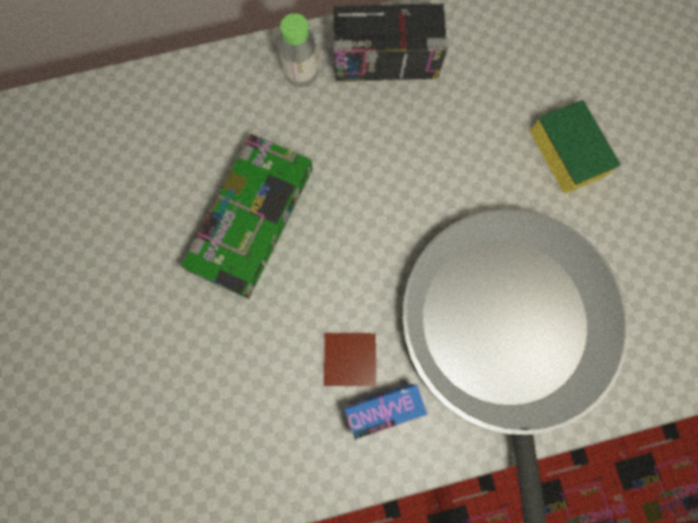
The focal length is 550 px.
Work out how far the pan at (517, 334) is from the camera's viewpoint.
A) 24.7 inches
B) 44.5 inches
A
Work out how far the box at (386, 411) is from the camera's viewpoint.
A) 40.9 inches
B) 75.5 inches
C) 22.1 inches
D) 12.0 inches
C
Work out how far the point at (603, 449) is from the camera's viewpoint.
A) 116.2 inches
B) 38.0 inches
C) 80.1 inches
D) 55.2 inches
D
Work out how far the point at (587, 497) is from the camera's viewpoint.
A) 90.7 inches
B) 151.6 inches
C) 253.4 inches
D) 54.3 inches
D
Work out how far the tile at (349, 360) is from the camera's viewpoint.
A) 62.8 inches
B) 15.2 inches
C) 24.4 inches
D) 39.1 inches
C
